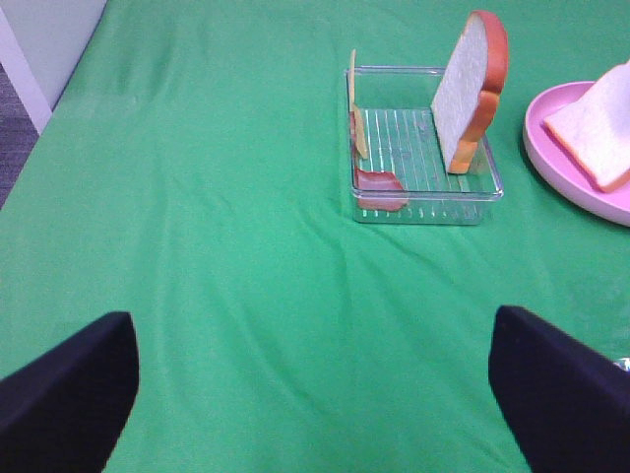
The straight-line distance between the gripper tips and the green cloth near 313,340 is 27.2cm.
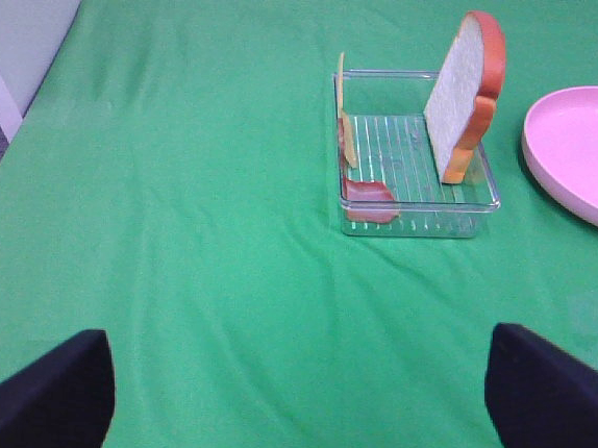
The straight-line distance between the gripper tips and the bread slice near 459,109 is 39.8cm.
